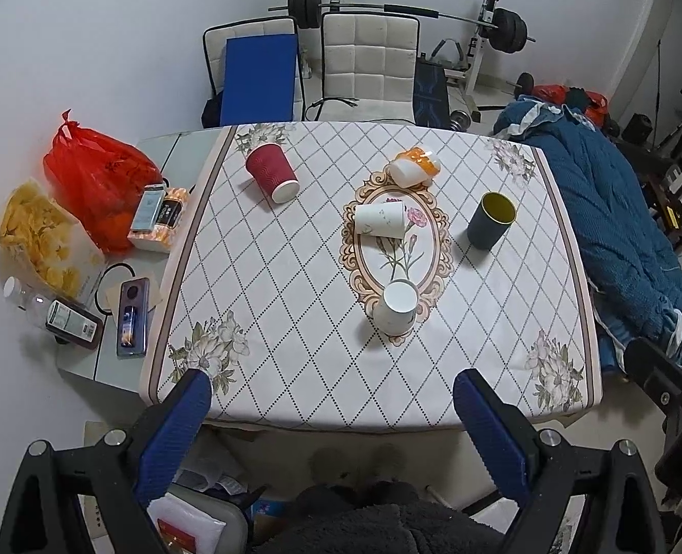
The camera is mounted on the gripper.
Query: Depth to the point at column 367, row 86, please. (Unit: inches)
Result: 48.5 inches
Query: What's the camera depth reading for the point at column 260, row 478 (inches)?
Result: 39.6 inches
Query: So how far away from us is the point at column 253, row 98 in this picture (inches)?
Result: 42.5 inches
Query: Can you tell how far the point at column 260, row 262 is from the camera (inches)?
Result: 23.0 inches
